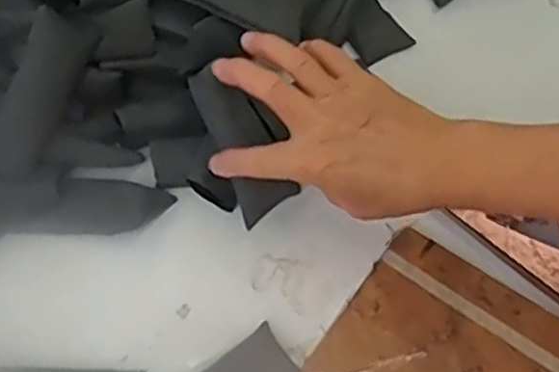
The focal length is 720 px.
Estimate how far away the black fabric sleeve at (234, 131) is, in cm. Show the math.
Endpoints: (202, 69), (273, 208)
True size ≈ 10.4 cm
Size in pixels = sqrt((273 - 202)^2 + (208 - 69)^2) = 156 px
Distance from the camera = focal length * true size / size in pixels = 720 * 10.4 / 156 = 48.0 cm
